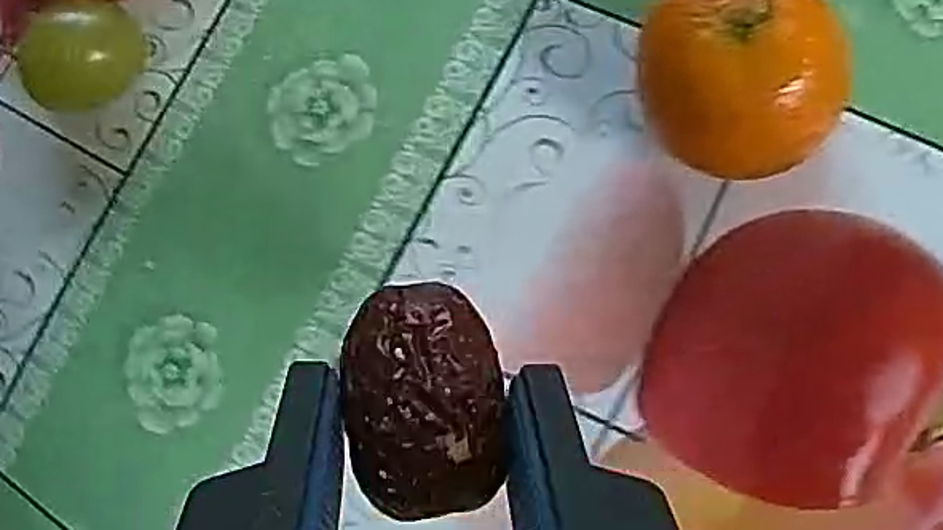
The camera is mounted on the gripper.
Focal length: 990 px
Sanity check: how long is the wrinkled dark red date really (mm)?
About 29 mm
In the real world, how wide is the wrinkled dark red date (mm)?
About 19 mm
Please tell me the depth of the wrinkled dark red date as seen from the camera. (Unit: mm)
About 111 mm
